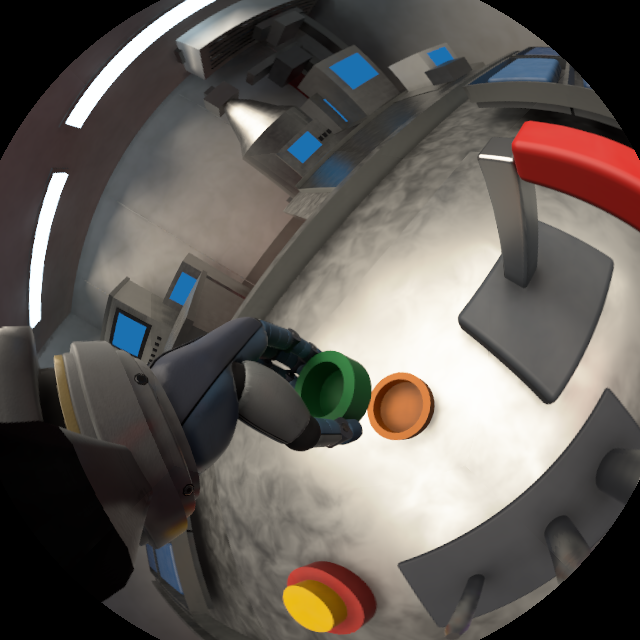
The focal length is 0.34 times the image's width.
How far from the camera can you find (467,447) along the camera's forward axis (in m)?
0.148

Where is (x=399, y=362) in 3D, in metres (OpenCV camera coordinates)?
(0.098, 0.052, 0.250)

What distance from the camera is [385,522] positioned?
156mm

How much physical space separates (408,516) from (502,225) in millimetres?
288

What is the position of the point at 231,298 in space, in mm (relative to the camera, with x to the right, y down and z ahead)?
(-891, -217, 2039)

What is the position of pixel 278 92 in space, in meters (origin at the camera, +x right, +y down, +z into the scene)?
(-0.614, -3.365, 1.858)

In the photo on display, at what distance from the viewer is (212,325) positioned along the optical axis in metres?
1.442

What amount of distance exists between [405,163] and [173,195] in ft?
10.524

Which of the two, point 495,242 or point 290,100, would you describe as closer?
point 495,242

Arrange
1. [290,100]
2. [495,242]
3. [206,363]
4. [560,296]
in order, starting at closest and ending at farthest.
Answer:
[206,363], [560,296], [495,242], [290,100]

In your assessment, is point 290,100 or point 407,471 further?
point 290,100

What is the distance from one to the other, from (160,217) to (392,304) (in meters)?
3.505

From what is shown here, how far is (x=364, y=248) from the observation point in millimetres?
473

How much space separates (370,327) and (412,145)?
0.680 meters

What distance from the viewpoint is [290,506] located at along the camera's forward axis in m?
0.246

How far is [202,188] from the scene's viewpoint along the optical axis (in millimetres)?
2364

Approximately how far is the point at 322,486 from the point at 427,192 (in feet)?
1.974

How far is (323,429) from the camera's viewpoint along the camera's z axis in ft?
0.305

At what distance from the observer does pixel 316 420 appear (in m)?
0.092

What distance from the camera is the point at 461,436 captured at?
15.8 cm

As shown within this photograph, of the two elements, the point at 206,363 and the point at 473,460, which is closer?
the point at 206,363

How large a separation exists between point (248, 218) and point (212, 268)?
923 millimetres

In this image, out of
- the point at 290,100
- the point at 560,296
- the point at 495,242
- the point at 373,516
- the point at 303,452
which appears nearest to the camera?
the point at 560,296
